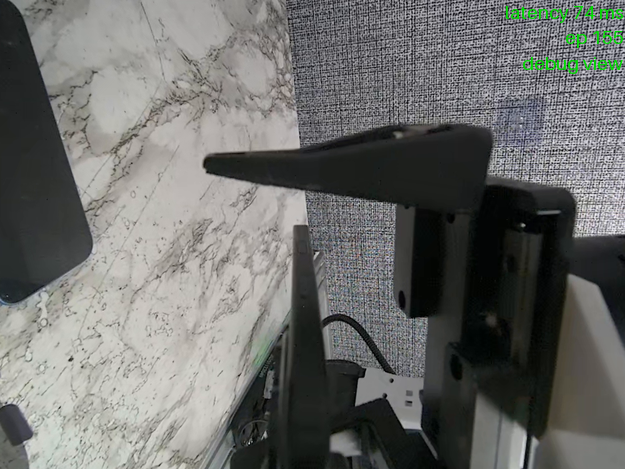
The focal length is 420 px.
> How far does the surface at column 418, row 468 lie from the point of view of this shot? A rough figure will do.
About 15 cm.
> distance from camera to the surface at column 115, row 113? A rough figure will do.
About 31 cm.
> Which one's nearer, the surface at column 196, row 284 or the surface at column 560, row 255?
The surface at column 560, row 255.
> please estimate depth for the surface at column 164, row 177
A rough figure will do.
About 36 cm.
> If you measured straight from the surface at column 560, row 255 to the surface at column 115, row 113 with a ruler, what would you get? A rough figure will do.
About 30 cm.
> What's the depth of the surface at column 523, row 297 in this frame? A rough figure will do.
About 13 cm.
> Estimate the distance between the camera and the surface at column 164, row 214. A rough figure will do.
About 36 cm.
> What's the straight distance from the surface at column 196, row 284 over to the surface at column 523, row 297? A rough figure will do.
About 34 cm.
